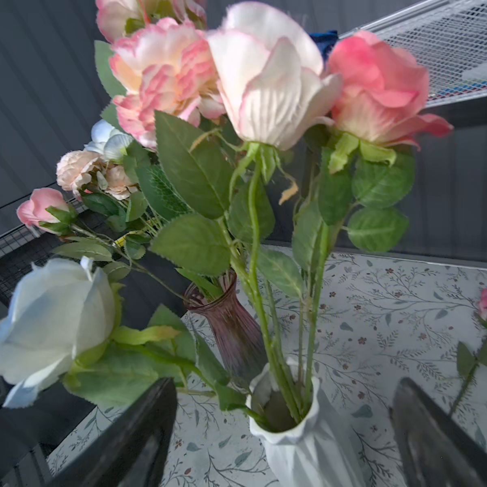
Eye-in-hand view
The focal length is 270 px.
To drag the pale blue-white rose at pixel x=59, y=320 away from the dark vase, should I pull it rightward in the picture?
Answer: No.
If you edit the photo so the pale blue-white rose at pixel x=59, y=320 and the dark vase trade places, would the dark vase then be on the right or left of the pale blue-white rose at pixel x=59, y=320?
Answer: Left.
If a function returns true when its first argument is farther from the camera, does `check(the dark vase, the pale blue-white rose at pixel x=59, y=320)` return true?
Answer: Yes.
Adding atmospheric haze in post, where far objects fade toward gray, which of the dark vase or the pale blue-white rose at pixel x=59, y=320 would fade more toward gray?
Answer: The dark vase.
